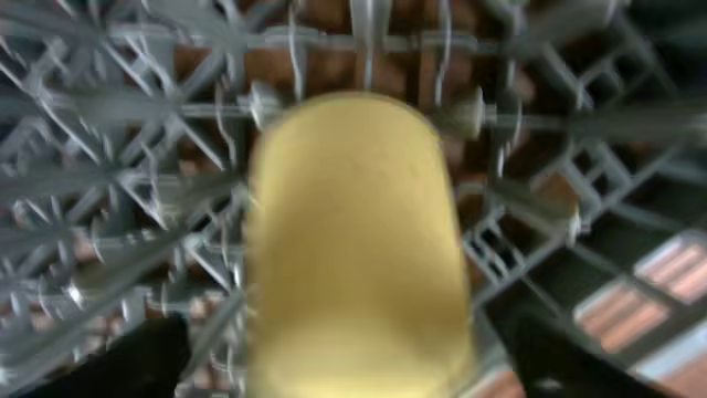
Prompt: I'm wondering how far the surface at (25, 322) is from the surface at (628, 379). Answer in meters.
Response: 0.320 meters

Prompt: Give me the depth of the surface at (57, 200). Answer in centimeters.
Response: 21.2 centimeters

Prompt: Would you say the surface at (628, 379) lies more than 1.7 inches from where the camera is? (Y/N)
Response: Y

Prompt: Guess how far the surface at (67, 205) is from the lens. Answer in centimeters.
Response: 21.5 centimeters

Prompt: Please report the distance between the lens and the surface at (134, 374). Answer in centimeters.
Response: 6.9 centimeters

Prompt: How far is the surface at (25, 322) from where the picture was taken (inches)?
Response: 9.3 inches

